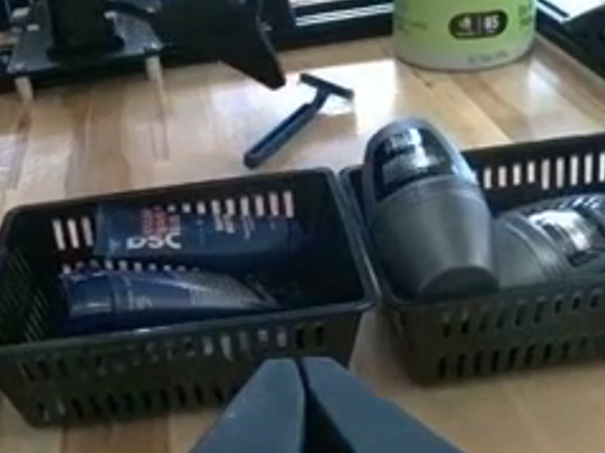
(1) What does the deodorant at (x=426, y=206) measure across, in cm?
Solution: 4.4 centimeters
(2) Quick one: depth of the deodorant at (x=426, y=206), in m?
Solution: 0.300 meters
